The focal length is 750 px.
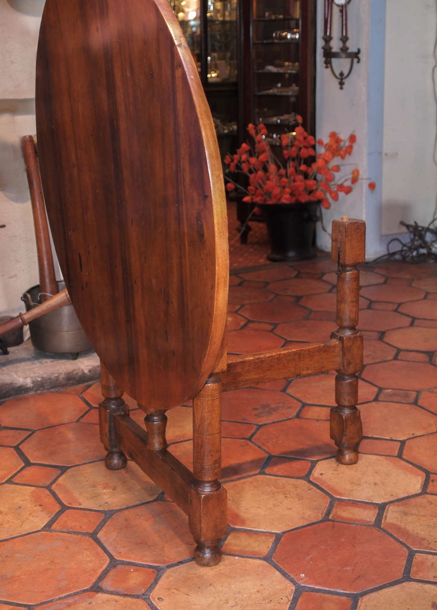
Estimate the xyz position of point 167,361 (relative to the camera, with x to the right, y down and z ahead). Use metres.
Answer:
(-0.12, 0.13, 1.70)

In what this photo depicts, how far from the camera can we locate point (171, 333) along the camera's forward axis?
1666 millimetres

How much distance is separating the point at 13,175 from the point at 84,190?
1.35 metres

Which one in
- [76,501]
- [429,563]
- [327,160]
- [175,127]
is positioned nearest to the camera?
[175,127]

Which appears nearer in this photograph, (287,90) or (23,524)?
(23,524)

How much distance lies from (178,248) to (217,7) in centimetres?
616

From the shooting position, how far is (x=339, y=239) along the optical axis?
6.81ft

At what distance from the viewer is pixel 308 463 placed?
2295 millimetres

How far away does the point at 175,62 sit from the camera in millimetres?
1433

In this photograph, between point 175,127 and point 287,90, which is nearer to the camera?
point 175,127

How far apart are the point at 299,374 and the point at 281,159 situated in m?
3.69

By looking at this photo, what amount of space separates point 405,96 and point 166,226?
11.5 ft

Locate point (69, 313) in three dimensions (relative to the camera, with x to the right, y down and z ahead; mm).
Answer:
(-585, 35, 2932)

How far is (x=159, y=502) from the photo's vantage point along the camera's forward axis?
211 cm

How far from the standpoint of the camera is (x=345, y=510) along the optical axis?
2029mm

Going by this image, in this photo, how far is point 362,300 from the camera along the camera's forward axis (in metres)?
4.00

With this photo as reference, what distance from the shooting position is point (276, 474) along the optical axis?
2234 mm

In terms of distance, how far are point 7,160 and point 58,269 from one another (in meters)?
0.51

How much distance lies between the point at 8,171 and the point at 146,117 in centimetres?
170

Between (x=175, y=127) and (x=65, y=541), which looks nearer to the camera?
(x=175, y=127)

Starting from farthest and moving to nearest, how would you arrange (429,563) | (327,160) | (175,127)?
1. (327,160)
2. (429,563)
3. (175,127)

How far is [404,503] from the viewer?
2.06 metres

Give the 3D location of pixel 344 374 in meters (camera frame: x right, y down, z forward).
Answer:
(0.37, 0.20, 2.17)
